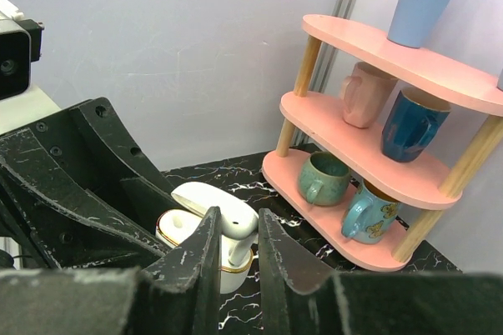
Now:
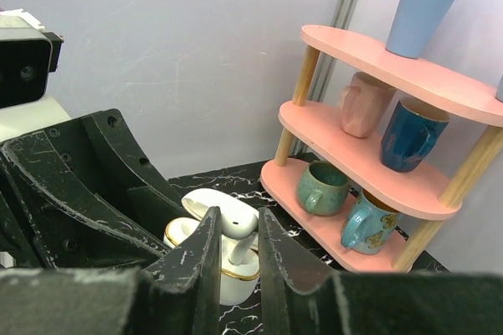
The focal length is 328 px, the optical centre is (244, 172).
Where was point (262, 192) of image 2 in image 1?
[263, 183]
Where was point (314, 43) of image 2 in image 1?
[316, 33]
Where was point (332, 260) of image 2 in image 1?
[333, 249]
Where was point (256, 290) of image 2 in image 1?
[256, 279]
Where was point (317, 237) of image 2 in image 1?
[318, 227]
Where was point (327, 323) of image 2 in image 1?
on the gripper
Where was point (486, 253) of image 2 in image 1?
[486, 243]
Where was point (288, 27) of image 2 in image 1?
[289, 16]
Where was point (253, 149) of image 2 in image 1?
[254, 140]
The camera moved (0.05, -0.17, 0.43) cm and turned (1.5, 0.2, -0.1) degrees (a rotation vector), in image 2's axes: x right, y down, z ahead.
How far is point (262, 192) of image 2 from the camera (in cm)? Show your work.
In image 1: (263, 183)
Lens distortion: small
With the camera's turn undone = (263, 183) rotated by (-1.5, -0.2, 0.1) degrees = (262, 192)
Disparity in x = 262 - 262 = 0 px, too small to triangulate
Estimated depth ≈ 77.1 cm
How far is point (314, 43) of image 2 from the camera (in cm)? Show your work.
In image 1: (316, 33)
Lens distortion: small
With the camera's turn undone = (316, 33) rotated by (-1.5, -0.2, 0.1) degrees = (314, 43)
Disparity in x = 314 - 314 = 0 px, too small to triangulate
Estimated depth ≈ 56.0 cm
